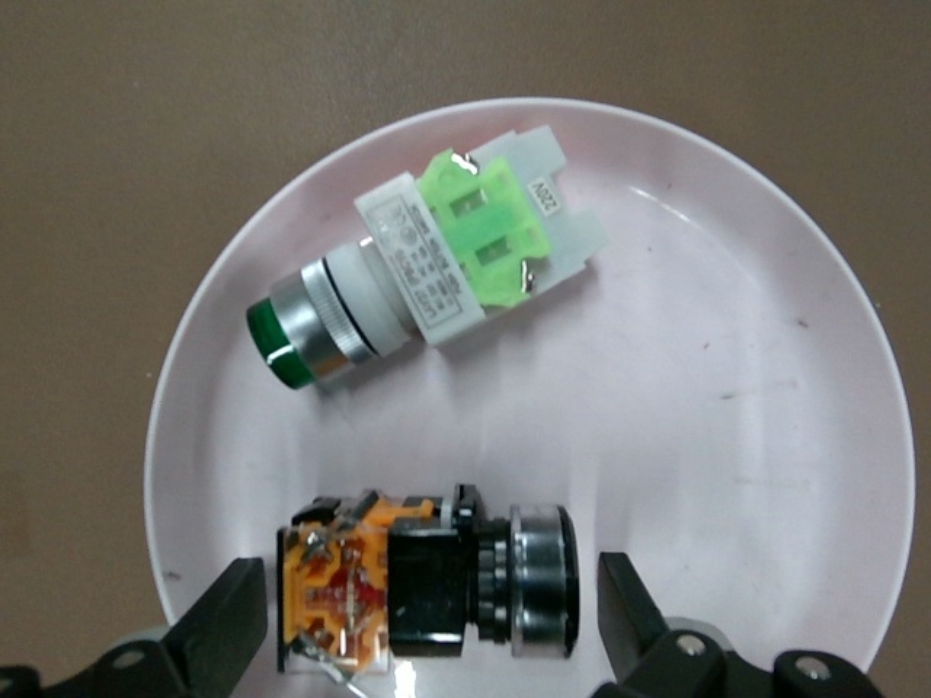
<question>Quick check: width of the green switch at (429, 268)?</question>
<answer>From the image, the width of the green switch at (429, 268) is estimated at 37 mm.</answer>
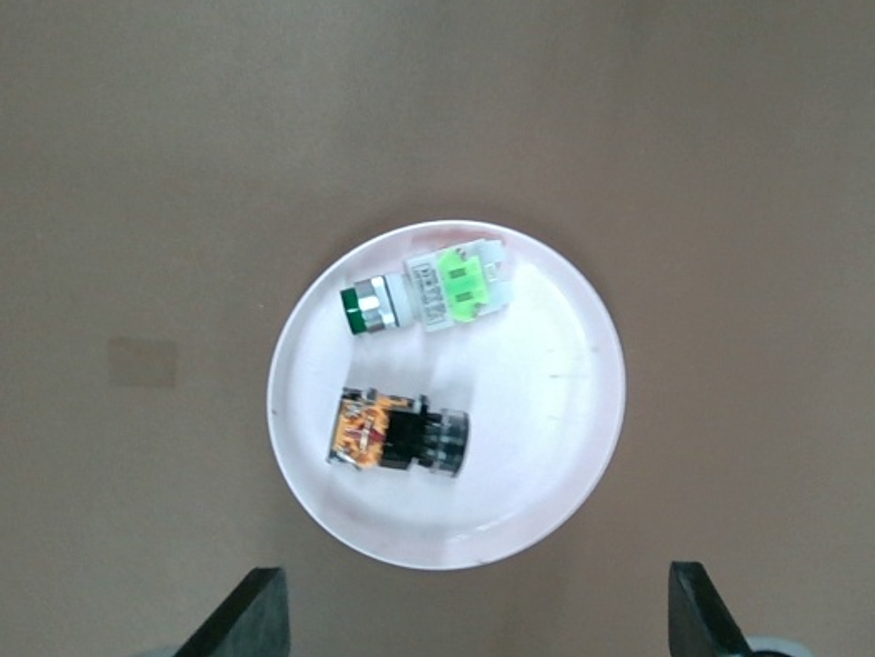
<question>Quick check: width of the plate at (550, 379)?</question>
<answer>From the image, the width of the plate at (550, 379) is estimated at 186 mm.</answer>
